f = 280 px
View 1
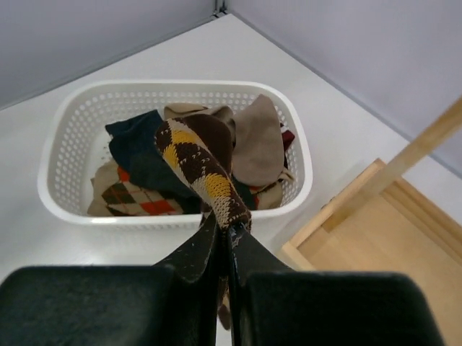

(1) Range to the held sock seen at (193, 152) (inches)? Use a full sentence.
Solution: The range from the camera to the held sock seen at (193, 152) is 5.7 in.
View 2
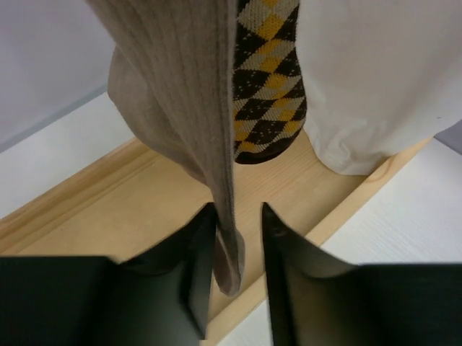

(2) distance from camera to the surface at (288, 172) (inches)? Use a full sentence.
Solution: Looking through the camera, the surface at (288, 172) is about 14.5 in away.
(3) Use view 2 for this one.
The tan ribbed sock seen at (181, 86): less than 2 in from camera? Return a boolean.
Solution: False
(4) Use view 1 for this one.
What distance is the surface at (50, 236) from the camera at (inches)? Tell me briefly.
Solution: The surface at (50, 236) is at a depth of 15.4 in.
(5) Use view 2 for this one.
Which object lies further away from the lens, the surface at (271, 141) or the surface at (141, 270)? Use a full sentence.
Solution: Of the surface at (271, 141) and the surface at (141, 270), the more distant from the viewpoint is the surface at (271, 141).
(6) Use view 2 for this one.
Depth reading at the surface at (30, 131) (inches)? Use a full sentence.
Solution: The camera sees the surface at (30, 131) at a depth of 16.8 in.
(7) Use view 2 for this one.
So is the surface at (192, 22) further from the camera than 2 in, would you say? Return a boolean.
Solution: True
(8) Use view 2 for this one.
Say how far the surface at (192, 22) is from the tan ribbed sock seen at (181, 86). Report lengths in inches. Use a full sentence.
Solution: In the real scene, the surface at (192, 22) and the tan ribbed sock seen at (181, 86) are separated by 0.8 in, point to point.
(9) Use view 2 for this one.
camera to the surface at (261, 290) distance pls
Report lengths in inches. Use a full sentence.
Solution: The range from the camera to the surface at (261, 290) is 10.1 in.
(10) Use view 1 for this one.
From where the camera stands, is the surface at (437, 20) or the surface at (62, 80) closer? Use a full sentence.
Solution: Of the surface at (437, 20) and the surface at (62, 80), nearest the camera position is the surface at (437, 20).
